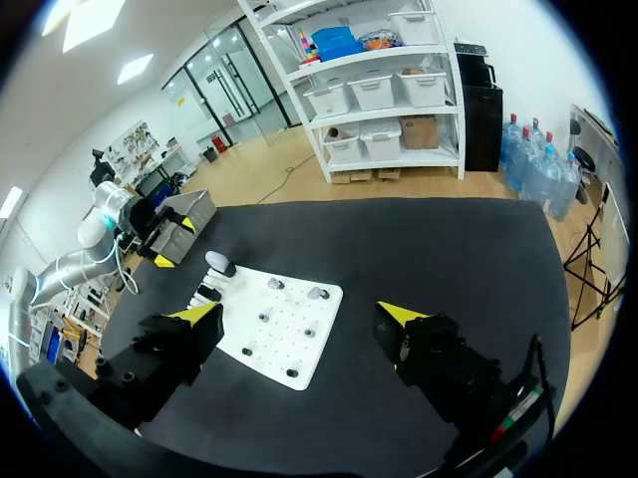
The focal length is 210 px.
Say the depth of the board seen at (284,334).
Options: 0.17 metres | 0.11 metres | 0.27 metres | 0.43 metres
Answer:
0.27 metres
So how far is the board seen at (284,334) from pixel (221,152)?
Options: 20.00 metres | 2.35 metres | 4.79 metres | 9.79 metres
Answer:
4.79 metres
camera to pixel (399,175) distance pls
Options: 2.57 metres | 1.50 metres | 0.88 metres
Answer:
1.50 metres
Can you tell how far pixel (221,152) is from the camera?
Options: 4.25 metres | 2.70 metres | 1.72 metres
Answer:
4.25 metres
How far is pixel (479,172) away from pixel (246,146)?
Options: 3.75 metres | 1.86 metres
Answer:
3.75 metres
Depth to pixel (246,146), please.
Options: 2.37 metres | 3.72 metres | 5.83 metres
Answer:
3.72 metres
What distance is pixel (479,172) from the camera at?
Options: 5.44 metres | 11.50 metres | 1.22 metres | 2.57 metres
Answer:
1.22 metres
